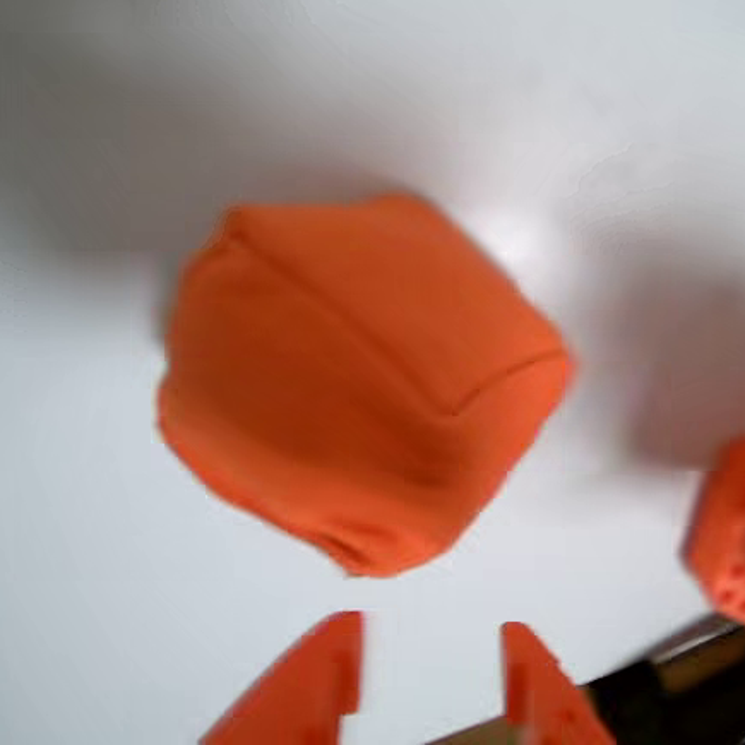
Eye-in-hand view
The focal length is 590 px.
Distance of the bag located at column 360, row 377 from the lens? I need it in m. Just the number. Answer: 0.095
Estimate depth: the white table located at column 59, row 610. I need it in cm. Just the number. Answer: 18.6
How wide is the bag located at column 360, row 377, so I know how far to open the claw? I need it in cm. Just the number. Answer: 7.3
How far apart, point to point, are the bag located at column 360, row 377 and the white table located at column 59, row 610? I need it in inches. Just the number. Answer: 6.3
